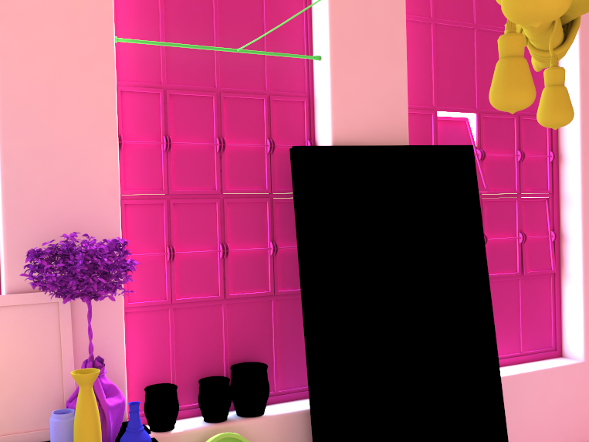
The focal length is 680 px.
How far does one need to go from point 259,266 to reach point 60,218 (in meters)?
1.19

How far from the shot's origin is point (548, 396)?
187 inches

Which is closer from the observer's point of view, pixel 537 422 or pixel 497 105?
pixel 497 105

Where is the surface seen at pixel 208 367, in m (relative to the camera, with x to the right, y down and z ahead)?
(-0.49, 0.82, 3.83)

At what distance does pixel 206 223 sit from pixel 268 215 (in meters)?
0.38

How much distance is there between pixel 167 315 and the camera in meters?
3.72

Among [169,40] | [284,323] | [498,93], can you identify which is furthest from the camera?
[284,323]

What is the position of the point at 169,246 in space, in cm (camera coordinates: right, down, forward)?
(-68, 14, 372)

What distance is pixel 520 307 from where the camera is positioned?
4.91m

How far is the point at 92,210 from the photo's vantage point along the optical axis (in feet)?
10.9

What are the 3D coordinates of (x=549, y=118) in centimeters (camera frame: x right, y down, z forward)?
(73, -29, 197)

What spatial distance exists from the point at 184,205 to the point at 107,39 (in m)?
0.95

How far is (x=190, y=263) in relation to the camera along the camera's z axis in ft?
12.4

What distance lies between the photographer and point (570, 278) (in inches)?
197

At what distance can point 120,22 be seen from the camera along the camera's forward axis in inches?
142

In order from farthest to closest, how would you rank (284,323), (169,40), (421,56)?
(421,56) > (284,323) > (169,40)

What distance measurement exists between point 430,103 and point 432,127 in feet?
0.54

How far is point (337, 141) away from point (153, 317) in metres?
1.44

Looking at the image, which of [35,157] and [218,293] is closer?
[35,157]

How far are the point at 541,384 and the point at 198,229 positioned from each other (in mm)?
2636

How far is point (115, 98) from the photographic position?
11.1 ft

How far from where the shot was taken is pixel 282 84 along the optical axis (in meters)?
4.06

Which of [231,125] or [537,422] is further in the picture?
[537,422]
